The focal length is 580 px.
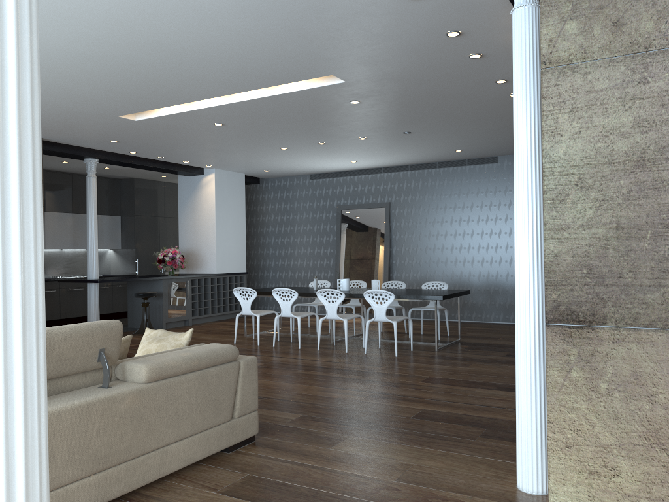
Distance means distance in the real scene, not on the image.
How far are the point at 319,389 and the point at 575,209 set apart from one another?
12.4ft

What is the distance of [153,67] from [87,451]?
358 centimetres

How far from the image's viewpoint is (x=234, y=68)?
208 inches

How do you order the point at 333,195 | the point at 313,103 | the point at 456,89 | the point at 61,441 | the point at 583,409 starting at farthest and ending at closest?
1. the point at 333,195
2. the point at 313,103
3. the point at 456,89
4. the point at 61,441
5. the point at 583,409

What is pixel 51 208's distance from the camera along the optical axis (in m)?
11.2

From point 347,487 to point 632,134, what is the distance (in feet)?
7.47

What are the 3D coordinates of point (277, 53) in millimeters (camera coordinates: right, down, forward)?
(-484, -1674, 4907)

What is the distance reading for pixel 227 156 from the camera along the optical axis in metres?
9.99

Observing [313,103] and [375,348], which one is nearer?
[313,103]

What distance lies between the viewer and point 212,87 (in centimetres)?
589

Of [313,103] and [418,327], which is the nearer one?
[313,103]

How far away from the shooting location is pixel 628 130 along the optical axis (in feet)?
7.00

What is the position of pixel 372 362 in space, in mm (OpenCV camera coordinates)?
(452, 1317, 6848)

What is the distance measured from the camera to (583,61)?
2.21 meters

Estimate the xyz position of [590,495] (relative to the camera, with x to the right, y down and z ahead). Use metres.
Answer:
(0.97, 0.93, 2.20)

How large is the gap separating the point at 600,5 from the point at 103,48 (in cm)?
391

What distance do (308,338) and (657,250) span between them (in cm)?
706

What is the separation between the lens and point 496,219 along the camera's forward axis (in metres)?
10.4

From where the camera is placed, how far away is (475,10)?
4106mm

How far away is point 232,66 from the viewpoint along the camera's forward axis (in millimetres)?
5227

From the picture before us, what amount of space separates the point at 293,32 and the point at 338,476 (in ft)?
10.5

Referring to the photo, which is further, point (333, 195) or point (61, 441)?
point (333, 195)

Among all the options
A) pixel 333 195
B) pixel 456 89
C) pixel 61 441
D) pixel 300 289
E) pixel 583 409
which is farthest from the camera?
pixel 333 195
